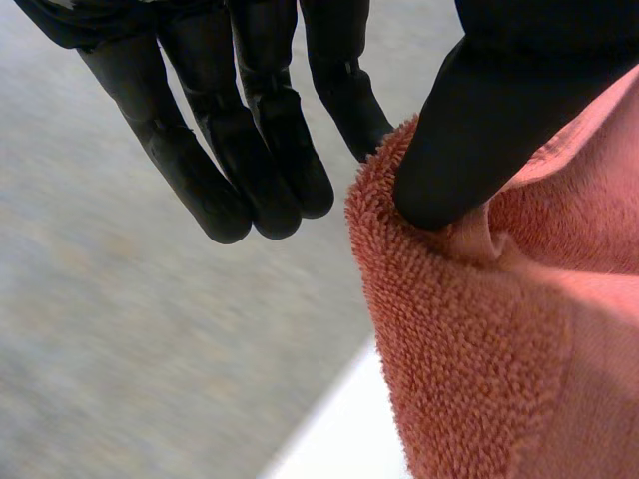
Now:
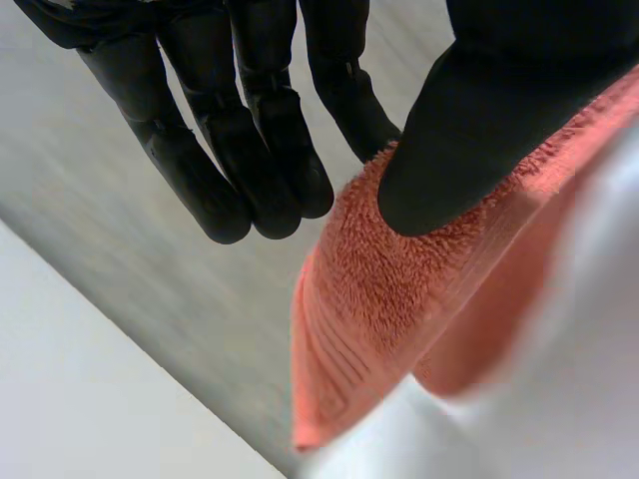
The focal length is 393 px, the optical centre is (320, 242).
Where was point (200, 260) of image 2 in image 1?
[43, 358]
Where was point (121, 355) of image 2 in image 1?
out of view
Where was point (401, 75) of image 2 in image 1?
hidden
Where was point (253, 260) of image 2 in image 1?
[103, 352]
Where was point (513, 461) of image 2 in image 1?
out of view
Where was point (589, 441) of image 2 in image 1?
out of view
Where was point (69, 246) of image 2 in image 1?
out of view
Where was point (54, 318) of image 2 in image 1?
out of view
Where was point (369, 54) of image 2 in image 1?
hidden
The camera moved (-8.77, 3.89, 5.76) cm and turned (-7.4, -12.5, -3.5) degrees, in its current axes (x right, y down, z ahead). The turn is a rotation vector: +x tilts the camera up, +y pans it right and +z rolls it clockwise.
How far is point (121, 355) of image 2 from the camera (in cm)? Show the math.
In image 1: out of view, so can't triangulate
Estimated depth ≈ 50.4 cm
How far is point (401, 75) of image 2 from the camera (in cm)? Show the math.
In image 1: hidden, so can't triangulate
Estimated depth ≈ 55.3 cm
